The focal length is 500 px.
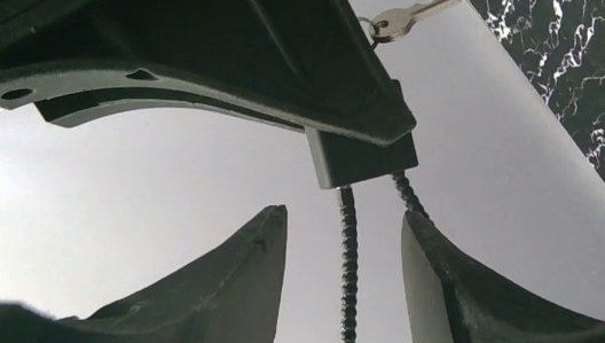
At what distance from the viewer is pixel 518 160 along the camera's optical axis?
2.628ft

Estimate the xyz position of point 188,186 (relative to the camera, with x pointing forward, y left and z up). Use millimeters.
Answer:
(850, 187, -24)

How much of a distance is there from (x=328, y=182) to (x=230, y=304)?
0.265 ft

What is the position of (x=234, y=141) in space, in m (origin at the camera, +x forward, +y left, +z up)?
(0.865, 0.114, 0.052)

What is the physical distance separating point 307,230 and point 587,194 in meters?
0.461

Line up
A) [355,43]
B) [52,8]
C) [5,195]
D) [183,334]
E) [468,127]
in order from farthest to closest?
[5,195], [468,127], [355,43], [52,8], [183,334]

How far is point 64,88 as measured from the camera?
143 mm

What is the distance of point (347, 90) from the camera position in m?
0.149

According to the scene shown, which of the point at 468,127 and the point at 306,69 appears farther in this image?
the point at 468,127

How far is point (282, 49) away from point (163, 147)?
2.516 feet

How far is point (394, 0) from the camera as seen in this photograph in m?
0.923

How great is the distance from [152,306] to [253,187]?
29.99 inches

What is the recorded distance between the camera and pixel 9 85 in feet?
0.428

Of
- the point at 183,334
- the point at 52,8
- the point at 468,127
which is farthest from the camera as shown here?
the point at 468,127

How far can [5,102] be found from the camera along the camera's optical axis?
141mm

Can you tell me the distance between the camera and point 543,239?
75.9 centimetres

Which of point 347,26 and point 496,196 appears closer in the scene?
point 347,26

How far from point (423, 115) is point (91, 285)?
60.9 centimetres

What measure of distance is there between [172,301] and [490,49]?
89.7 cm

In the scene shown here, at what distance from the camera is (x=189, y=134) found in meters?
0.878

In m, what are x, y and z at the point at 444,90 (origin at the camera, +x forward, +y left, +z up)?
(0.854, -0.251, 0.144)

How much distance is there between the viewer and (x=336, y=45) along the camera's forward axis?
0.482 feet

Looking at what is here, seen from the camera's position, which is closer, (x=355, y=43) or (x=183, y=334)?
(x=183, y=334)
